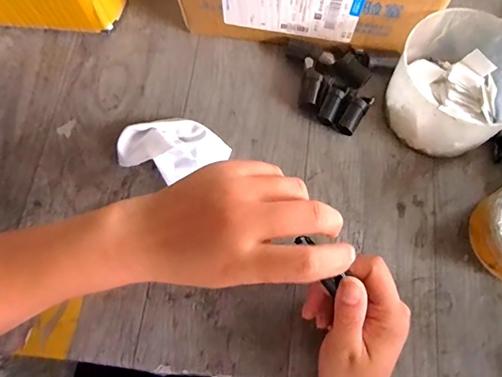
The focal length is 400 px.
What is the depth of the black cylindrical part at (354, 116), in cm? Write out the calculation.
Endpoints: (364, 97), (342, 134)
Physical size ≈ 4.3 cm
Apparent size = sqrt((364 - 342)^2 + (134 - 97)^2) = 43 px
Depth = focal length * physical size / apparent size = 400 * 4.3 / 43 = 40.0 cm
